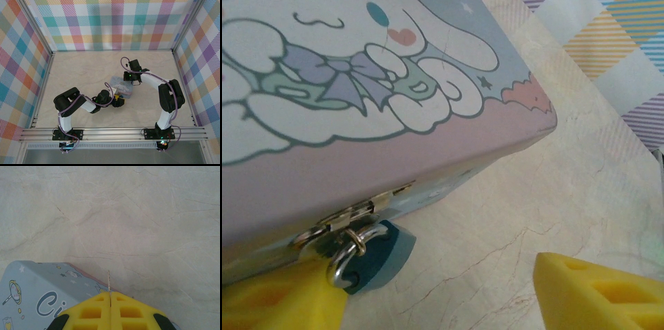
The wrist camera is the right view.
Camera-to-padlock at pixel <377, 258> range? I need it in inches. Format: JSON

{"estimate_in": 3.5}

In which lateral direction, left or right, does the cartoon tin box at pixel <360, 103> sit relative to the gripper? Format: JSON

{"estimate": "left"}

What's the horizontal offset of the padlock at pixel <377, 258> from the tool tip in this view? I need it in inches. Format: JSON Use signs: + is left.

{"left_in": 0.8}

